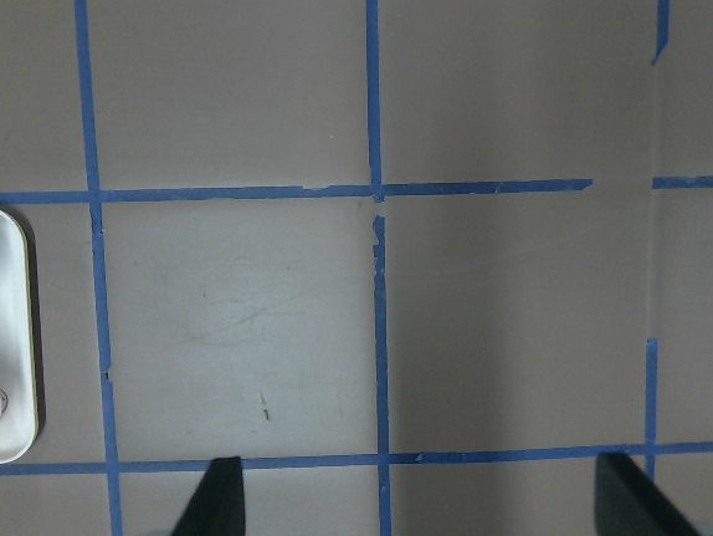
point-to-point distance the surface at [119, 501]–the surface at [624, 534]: 19.9 inches.
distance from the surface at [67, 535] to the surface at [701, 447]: 22.8 inches.
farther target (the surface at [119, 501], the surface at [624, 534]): The surface at [119, 501].
